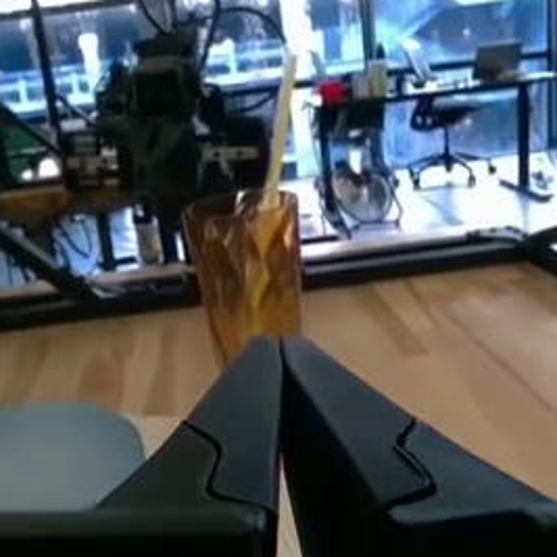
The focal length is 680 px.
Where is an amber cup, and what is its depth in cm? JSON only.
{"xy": [240, 226], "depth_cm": 47.4}
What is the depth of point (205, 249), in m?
0.493
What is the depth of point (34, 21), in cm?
406.4
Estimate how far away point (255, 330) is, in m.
0.504
